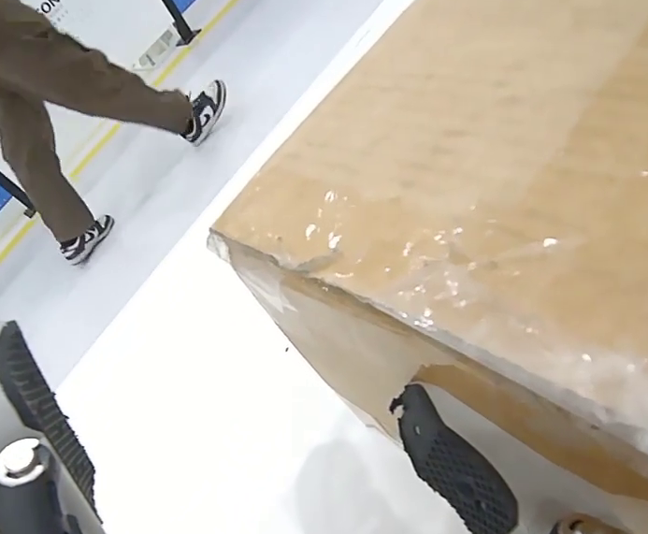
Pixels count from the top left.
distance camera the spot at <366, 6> 2.22 m
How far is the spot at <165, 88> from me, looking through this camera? 2.60 m
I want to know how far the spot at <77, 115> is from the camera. 2.53 m
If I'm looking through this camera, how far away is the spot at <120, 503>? 0.28 m
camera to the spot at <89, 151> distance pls 2.58 m
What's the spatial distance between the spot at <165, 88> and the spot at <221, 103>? 0.65 m
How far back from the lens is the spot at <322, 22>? 2.30 m
